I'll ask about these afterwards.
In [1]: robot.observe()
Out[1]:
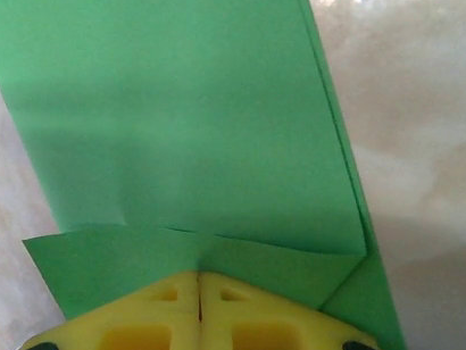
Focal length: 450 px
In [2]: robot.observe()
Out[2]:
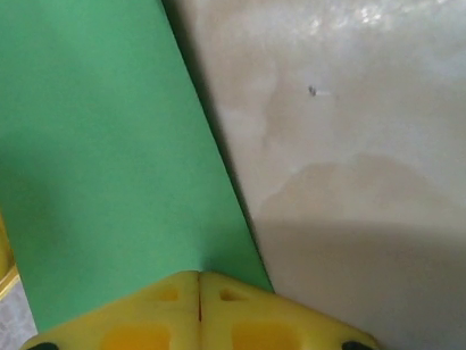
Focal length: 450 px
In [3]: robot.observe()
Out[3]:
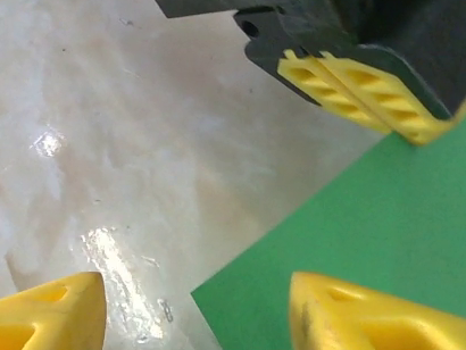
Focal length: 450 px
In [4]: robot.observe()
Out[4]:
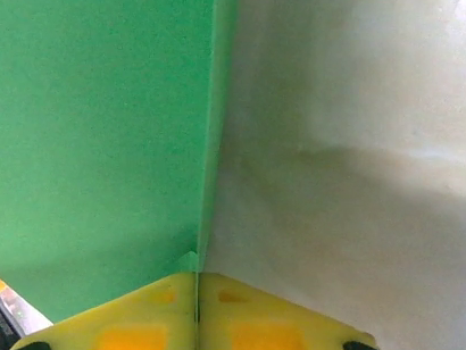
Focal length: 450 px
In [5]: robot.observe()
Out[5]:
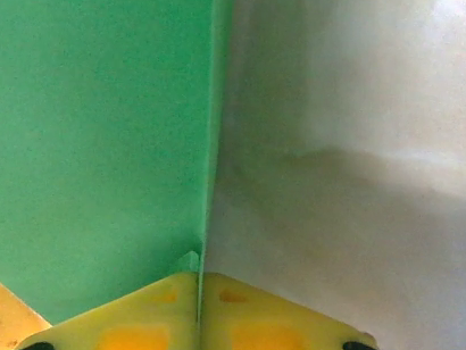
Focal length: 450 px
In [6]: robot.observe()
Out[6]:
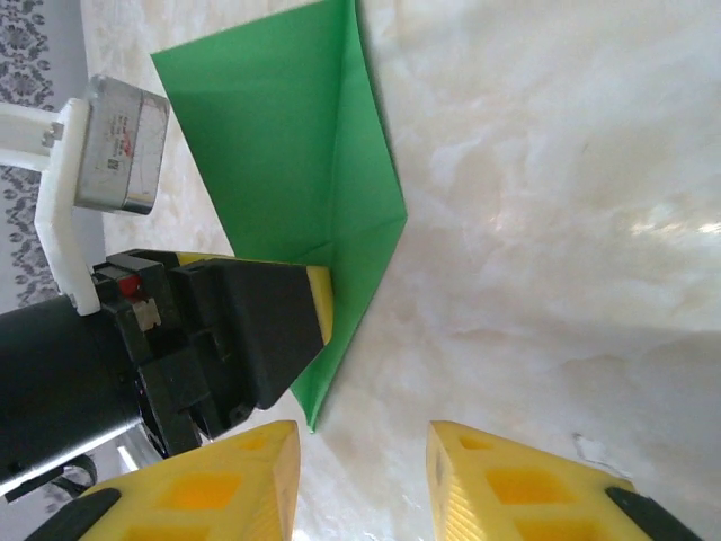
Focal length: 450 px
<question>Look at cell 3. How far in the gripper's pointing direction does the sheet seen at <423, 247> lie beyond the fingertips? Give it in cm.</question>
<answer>About 5.2 cm, forward only.</answer>
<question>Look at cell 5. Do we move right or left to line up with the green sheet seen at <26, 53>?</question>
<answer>Going by the photo, left.</answer>
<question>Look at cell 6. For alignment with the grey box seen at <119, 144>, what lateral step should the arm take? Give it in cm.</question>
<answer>My estimate is 8.4 cm left.</answer>
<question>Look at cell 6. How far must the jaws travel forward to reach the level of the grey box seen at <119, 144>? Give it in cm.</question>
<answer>8.8 cm from the fingertips.</answer>
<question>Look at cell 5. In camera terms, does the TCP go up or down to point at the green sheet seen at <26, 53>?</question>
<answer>Shift up, then it points at the green sheet seen at <26, 53>.</answer>
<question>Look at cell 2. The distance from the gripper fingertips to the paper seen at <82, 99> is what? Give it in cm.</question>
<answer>4.9 cm from the fingertips.</answer>
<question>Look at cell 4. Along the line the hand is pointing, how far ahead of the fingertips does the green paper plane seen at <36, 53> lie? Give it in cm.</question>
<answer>Something like 0.9 cm.</answer>
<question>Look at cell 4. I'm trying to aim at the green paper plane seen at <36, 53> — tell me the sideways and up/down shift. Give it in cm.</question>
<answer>The offset is 2.9 cm left and 4.9 cm up.</answer>
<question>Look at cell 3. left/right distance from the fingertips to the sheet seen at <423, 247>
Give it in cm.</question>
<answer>Something like 7.9 cm right.</answer>
